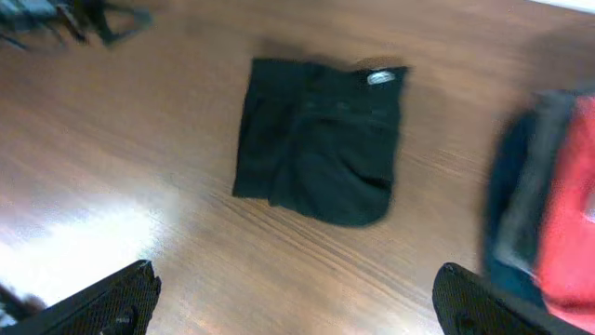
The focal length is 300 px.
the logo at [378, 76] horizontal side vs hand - right
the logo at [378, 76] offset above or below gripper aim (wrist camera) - up: 1.6 centimeters
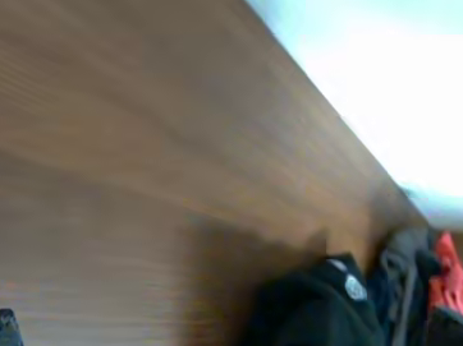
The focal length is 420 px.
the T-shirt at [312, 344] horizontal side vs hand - right
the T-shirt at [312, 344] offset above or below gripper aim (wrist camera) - down: 15.1 centimeters
